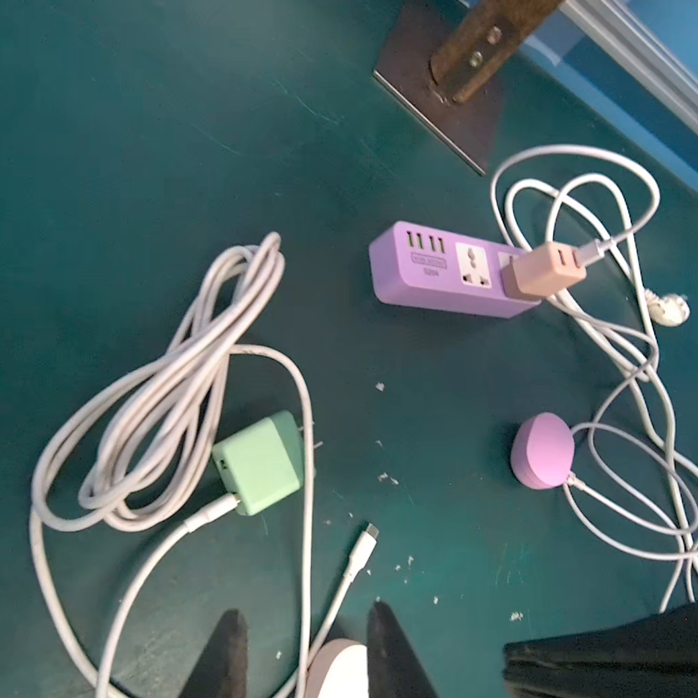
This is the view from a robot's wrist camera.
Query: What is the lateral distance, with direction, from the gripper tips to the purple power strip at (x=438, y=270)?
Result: Right 9.6 cm.
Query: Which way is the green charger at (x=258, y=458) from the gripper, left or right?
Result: Left.
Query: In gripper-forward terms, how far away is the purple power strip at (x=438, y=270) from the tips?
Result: 25.8 cm.
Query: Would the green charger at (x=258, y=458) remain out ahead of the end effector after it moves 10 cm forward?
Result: Yes.
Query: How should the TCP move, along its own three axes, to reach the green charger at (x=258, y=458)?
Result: Left 2.5 cm, down 6.4 cm, forward 12.8 cm.
